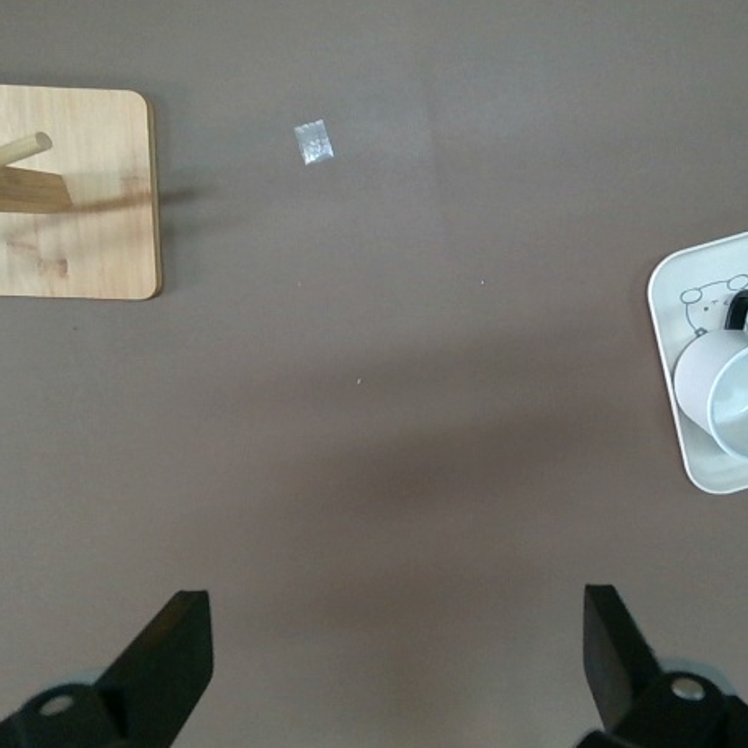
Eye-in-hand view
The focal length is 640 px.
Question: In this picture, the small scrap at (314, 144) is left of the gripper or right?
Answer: left

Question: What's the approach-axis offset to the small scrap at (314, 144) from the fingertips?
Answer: roughly 348mm

